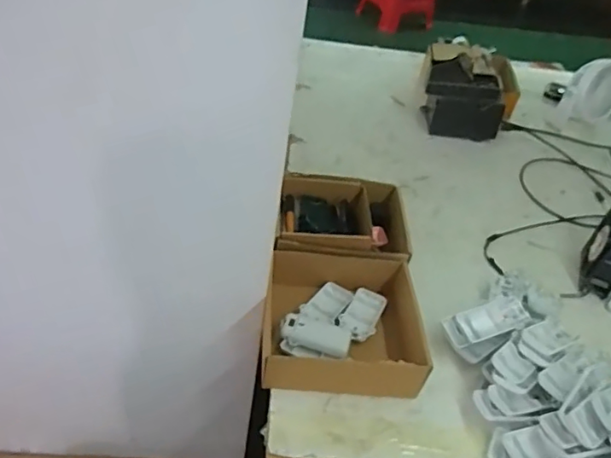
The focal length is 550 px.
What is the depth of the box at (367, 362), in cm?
75.8
